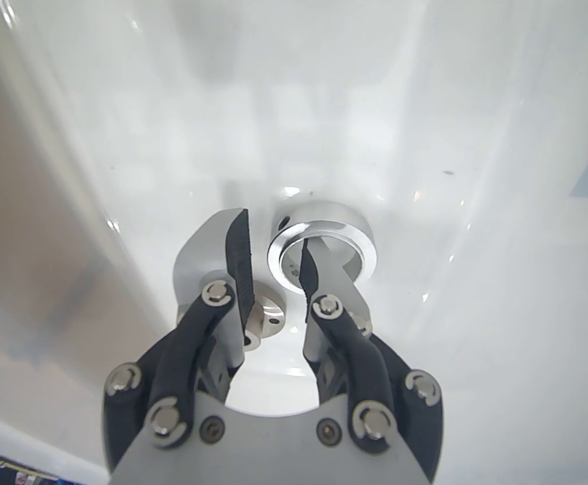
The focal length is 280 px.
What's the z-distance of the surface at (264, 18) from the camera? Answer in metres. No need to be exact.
0.08 metres.
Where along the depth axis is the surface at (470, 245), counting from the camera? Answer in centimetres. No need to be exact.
14 centimetres.
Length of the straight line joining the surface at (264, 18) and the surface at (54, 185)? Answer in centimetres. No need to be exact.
12 centimetres.
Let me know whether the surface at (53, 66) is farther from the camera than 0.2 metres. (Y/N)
N.
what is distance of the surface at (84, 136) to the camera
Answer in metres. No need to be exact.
0.11 metres.
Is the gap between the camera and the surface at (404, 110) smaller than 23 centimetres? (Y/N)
Y.
